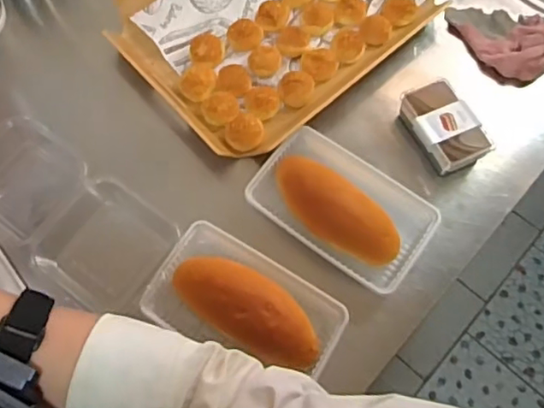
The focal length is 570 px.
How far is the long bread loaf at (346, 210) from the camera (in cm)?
66.6
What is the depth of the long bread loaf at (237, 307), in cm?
62.3
